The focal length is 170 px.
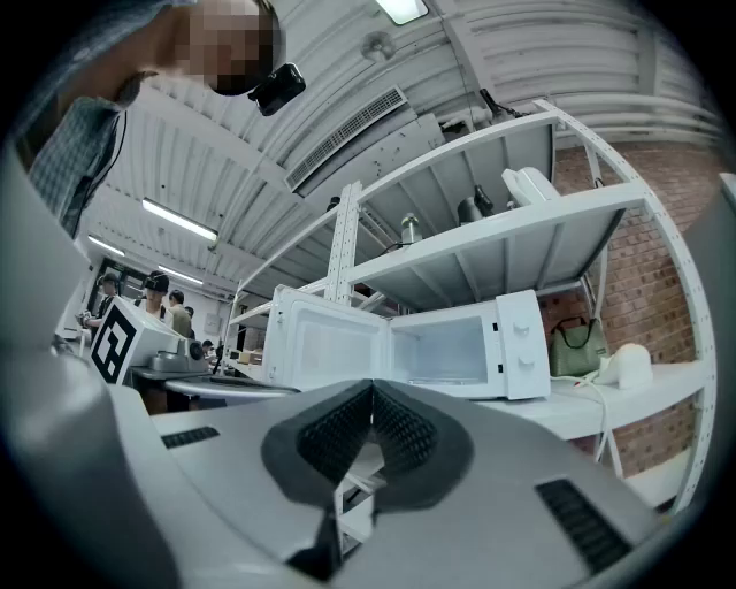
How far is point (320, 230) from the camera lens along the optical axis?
3.343ft

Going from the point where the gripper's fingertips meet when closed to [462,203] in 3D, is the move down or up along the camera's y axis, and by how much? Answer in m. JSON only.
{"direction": "up", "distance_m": 0.354}

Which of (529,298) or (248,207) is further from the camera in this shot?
(248,207)

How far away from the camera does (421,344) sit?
73.3 centimetres

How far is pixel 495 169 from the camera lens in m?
0.54

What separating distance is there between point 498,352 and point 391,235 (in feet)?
2.76

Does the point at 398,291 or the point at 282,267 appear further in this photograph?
the point at 282,267

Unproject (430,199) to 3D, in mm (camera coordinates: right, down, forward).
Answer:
(288, -449, 754)

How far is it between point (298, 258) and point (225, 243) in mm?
2641

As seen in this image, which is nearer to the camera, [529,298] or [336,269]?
[529,298]

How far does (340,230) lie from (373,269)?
31.0 cm

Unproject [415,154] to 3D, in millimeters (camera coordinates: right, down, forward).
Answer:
(337, -1037, 1084)

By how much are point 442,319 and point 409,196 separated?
581mm

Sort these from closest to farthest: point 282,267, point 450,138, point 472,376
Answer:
1. point 472,376
2. point 450,138
3. point 282,267

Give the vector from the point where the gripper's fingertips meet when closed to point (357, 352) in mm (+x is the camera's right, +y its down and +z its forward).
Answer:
(-30, 109, 352)

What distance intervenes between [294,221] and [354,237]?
2.04 meters

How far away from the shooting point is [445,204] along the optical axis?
30.18 inches

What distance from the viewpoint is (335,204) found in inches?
40.57

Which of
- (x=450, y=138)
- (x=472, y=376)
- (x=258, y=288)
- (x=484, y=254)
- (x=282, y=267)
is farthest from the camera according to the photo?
(x=258, y=288)

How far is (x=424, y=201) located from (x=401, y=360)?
2.370ft

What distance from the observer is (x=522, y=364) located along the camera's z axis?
297 mm

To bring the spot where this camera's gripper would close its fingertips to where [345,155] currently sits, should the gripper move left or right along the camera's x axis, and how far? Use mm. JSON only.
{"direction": "left", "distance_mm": 201}

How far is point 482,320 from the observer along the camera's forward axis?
411 mm

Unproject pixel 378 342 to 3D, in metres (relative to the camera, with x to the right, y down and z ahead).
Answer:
(0.025, 0.152, 0.524)

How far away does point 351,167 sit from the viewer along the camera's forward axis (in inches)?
49.74

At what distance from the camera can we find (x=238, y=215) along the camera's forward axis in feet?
7.01

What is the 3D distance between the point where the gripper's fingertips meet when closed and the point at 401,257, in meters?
0.43
